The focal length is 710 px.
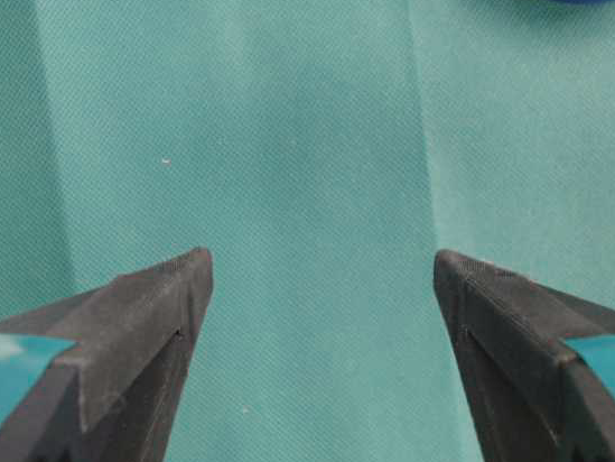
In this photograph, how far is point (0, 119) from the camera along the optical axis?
237 mm

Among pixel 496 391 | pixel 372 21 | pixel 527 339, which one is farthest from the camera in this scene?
pixel 372 21

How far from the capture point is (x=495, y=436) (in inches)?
4.95

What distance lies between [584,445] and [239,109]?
0.174 m

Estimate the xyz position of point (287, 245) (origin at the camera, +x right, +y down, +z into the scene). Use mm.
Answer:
(-7, 5, 237)

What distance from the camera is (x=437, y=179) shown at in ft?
0.778

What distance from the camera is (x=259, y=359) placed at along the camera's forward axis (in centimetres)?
23.8

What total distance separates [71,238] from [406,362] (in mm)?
119

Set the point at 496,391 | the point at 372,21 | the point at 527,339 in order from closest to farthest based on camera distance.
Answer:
the point at 527,339 → the point at 496,391 → the point at 372,21

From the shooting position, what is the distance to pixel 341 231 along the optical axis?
9.34 inches

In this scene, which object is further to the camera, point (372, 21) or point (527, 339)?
point (372, 21)

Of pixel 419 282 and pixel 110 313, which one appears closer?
pixel 110 313

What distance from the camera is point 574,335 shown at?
0.101 m

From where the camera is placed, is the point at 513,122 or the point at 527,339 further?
the point at 513,122

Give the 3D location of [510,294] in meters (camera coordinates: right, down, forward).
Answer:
(0.035, 0.011, 0.123)

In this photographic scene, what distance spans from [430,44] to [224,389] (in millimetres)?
134

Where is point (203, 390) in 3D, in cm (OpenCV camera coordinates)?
(-3.5, 5.3, 23.8)

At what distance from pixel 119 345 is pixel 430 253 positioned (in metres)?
0.144

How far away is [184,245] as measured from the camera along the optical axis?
0.779 feet

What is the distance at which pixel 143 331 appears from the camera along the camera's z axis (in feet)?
0.402

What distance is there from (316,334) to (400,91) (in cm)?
8.5

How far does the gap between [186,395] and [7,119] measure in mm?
110

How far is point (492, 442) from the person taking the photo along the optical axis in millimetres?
126
